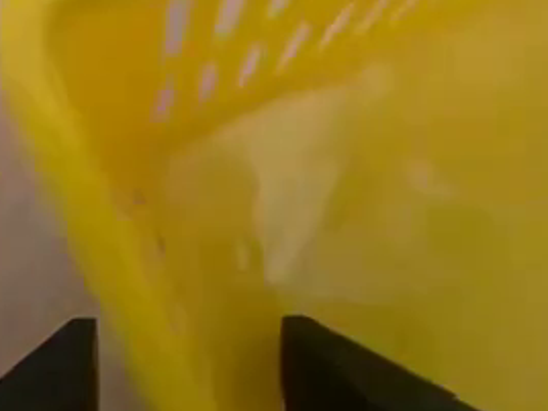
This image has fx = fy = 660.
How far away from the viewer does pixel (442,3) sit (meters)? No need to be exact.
0.13 meters from the camera.
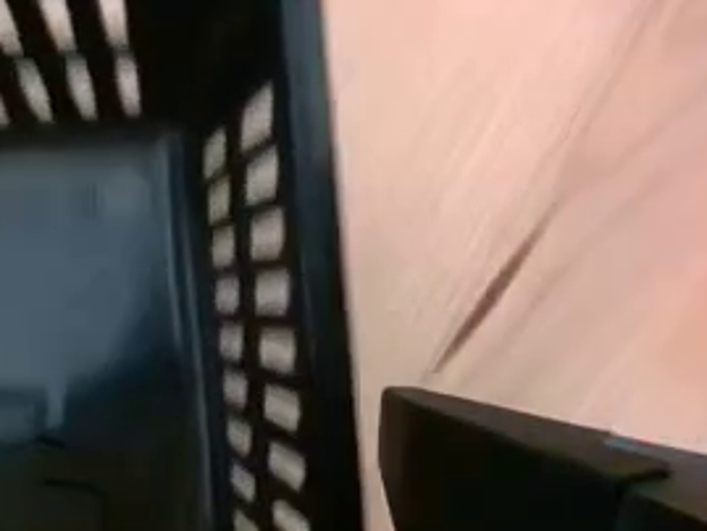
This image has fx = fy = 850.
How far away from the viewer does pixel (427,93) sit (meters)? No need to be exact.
0.15 meters from the camera.
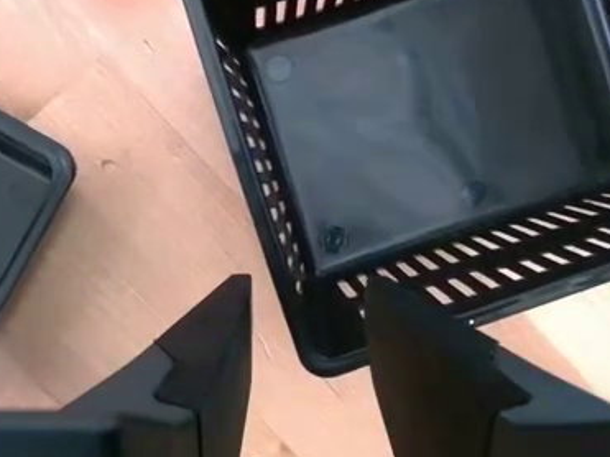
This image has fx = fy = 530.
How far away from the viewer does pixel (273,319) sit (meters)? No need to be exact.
0.19 meters from the camera.
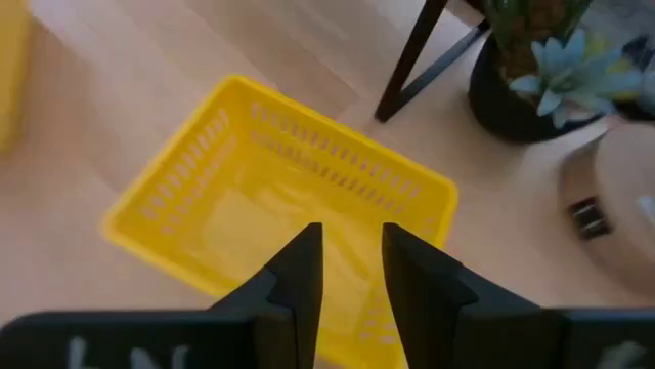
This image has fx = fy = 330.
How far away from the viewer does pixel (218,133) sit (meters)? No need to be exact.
0.20 meters from the camera.
